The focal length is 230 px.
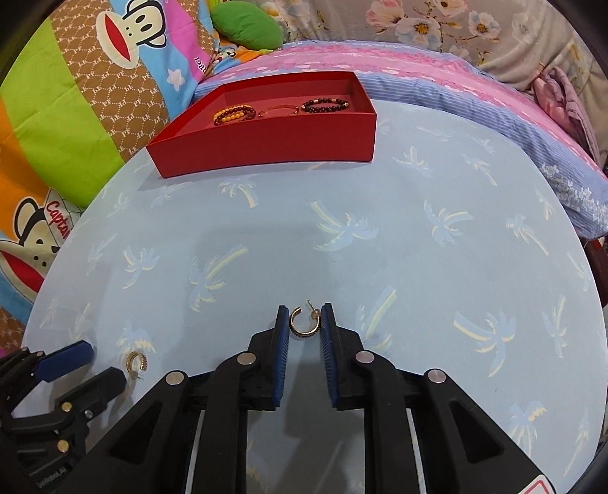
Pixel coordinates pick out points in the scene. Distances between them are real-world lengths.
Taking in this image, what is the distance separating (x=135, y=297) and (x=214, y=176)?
0.139 meters

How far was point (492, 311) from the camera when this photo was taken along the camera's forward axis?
113 millimetres

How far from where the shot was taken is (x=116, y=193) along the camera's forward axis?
0.791 ft

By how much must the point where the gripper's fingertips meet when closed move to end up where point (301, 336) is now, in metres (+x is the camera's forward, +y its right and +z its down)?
(-0.008, -0.003, 0.007)

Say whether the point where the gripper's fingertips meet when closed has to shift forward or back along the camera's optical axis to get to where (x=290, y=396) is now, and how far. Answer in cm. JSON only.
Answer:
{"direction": "back", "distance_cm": 2.5}

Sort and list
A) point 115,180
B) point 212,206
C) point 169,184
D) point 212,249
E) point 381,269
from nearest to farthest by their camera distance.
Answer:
point 381,269
point 212,249
point 212,206
point 169,184
point 115,180

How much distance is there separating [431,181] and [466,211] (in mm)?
43

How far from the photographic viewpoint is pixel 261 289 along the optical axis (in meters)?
0.141

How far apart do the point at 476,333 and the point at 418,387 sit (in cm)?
7.4

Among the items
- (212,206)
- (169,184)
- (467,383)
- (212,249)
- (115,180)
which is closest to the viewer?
(467,383)

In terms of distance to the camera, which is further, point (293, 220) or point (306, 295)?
point (293, 220)

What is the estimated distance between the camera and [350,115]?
16.8 centimetres

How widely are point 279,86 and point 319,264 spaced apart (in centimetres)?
36.2

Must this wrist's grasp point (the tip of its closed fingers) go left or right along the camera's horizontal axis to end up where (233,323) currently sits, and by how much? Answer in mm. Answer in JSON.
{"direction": "left", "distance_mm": 43}

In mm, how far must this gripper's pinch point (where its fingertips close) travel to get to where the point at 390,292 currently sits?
51

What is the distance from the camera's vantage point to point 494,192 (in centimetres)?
17.3

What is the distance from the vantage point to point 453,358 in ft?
0.336

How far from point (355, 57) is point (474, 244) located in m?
0.648

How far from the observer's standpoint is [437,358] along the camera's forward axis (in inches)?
4.12

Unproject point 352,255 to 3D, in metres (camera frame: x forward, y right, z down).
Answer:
(0.148, 0.030, 0.000)

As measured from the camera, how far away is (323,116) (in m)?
0.171

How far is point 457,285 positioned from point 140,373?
21.4 centimetres

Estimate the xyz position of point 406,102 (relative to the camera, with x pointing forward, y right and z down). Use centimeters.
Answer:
(33.9, 18.9, -28.4)

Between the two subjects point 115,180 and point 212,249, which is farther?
point 115,180

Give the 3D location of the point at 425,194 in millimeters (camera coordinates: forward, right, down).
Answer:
(175, 102, -52)

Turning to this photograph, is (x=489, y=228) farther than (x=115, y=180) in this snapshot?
No

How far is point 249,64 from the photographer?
1.661 ft
